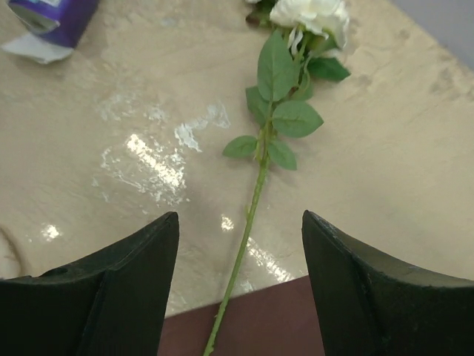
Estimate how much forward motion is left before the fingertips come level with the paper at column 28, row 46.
19.0 cm
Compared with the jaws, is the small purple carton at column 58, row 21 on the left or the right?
left
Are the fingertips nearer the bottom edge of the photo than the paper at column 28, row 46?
yes
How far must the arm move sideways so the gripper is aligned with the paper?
left 20.1 cm
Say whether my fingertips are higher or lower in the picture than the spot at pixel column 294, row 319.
higher
